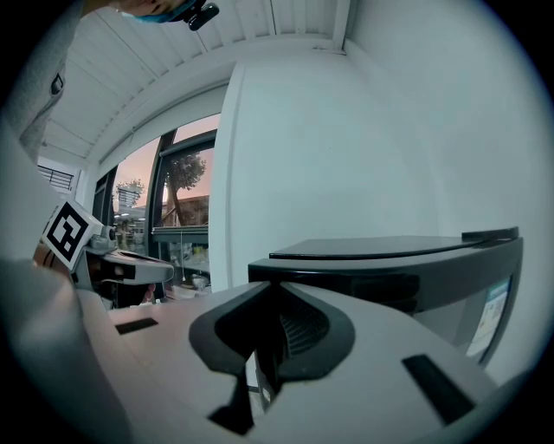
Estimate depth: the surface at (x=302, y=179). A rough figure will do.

54 centimetres

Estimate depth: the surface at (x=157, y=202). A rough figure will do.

96 centimetres

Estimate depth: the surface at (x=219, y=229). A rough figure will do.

56 centimetres

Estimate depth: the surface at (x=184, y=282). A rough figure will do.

94 centimetres

